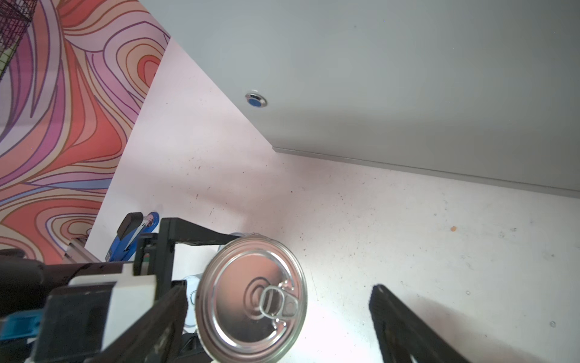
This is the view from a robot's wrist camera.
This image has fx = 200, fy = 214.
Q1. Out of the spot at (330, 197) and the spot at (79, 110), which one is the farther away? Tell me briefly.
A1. The spot at (79, 110), by depth.

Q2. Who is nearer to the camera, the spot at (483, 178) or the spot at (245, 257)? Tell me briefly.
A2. It looks like the spot at (245, 257) is nearer.

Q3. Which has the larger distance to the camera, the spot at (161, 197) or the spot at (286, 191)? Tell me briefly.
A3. The spot at (161, 197) is deeper.

